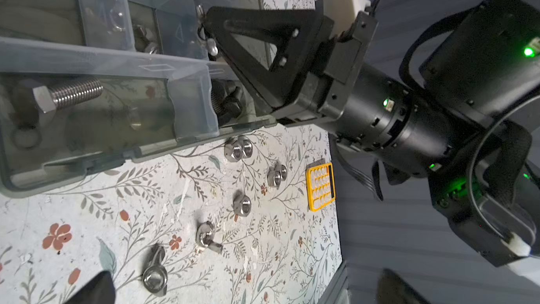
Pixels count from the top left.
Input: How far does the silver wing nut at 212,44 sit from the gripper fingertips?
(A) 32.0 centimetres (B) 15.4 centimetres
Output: B
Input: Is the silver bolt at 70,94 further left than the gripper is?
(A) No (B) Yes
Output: B
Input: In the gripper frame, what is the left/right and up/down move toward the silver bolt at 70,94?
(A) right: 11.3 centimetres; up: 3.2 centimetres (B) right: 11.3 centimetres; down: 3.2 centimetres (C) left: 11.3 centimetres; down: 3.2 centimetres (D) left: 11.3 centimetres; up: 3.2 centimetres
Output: D
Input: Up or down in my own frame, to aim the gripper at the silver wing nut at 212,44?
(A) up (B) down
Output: A
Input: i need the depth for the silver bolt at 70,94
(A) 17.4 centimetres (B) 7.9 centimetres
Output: A
